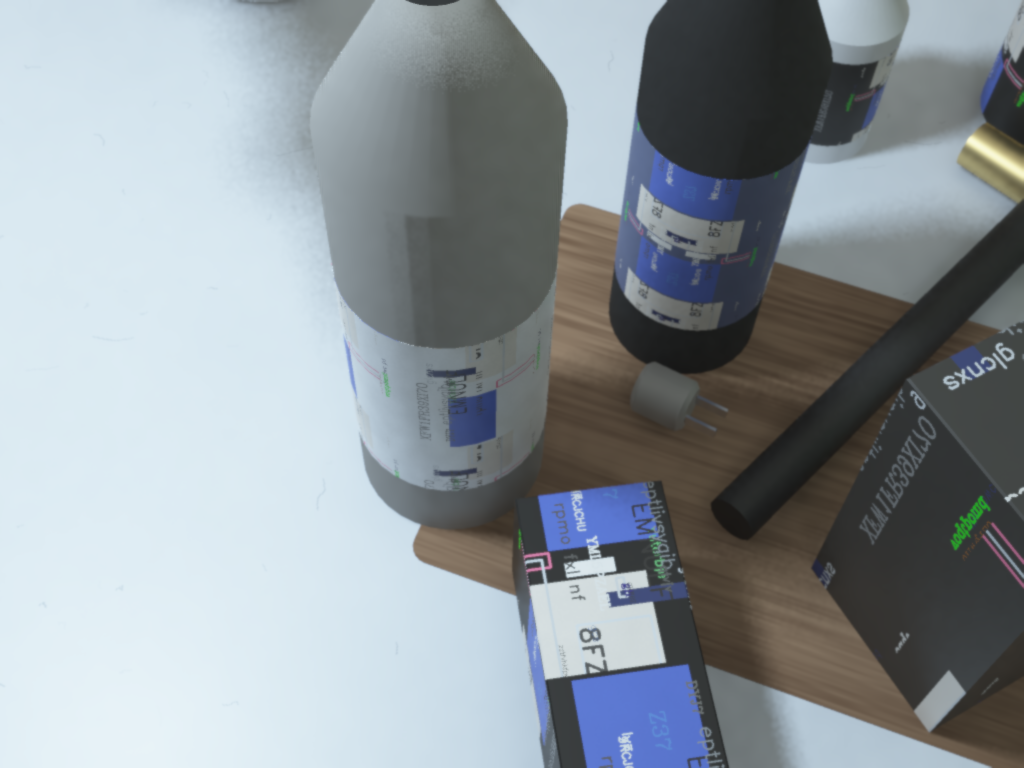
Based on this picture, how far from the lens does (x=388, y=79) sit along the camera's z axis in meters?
0.414

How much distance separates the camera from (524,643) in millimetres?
597

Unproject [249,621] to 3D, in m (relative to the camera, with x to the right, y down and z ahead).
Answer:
(-0.119, 0.108, 0.605)

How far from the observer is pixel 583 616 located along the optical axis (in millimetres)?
531

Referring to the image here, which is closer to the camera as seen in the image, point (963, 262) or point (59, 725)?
point (59, 725)

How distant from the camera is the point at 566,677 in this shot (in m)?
0.517

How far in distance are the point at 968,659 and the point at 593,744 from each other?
152 millimetres

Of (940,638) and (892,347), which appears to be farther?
(892,347)

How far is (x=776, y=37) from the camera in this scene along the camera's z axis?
503 mm

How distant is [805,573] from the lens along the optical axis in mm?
622

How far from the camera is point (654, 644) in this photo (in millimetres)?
525

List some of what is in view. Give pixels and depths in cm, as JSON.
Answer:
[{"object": "plug", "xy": [671, 399], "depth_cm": 64.0}]

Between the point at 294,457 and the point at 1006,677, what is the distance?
33.8 centimetres

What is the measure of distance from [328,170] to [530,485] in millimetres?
240

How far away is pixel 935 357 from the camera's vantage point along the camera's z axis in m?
0.687

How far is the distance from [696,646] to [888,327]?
0.249 metres

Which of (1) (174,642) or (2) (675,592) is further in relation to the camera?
(1) (174,642)

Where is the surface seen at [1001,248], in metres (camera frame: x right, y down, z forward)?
(0.253, -0.070, 0.692)
